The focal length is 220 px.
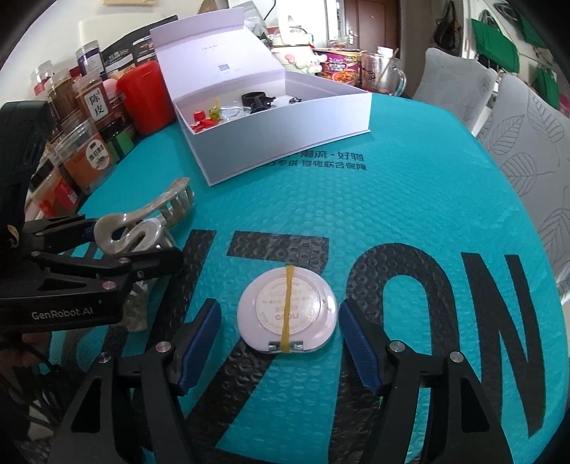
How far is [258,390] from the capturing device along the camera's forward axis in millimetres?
98

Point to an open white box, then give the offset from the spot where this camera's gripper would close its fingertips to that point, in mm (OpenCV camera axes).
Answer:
(285, 131), offset (4, -149, 73)

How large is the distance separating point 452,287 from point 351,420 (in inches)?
4.33

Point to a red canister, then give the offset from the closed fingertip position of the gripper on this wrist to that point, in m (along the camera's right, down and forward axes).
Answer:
(146, 96), offset (-0.255, -0.315, 0.159)

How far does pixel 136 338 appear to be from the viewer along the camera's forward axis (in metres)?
0.118

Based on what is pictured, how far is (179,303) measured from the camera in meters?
0.133

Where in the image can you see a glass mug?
(383, 72)

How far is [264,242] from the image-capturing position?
0.156 meters

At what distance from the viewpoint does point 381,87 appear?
0.329 meters

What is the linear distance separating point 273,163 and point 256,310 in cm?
15.8

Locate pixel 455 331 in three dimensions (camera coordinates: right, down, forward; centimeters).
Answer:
(11.3, 5.6, 9.9)

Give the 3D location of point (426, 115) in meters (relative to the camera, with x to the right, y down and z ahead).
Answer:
(0.256, -0.225, 0.273)

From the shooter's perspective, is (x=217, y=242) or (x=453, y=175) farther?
(x=453, y=175)

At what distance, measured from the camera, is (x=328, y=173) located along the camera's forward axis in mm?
199

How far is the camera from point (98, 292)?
0.223 feet

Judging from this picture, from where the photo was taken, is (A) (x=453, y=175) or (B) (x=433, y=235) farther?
(A) (x=453, y=175)

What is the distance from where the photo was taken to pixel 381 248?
14.3cm

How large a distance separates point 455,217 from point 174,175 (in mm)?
301

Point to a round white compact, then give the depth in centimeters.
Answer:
(286, 315), 11.0 centimeters

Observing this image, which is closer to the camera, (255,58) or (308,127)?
(308,127)

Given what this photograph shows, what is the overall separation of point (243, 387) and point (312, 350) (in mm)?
43
